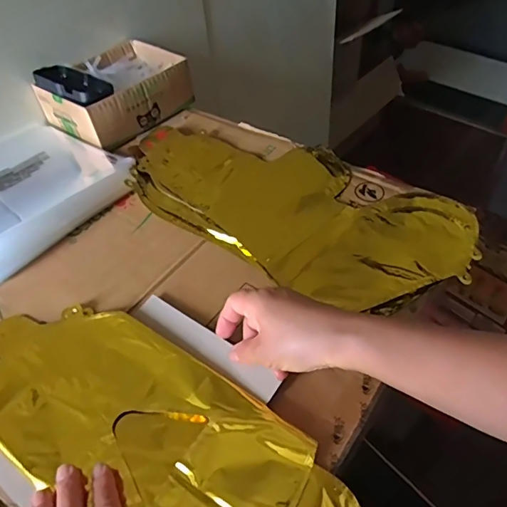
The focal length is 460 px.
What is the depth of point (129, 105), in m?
0.652
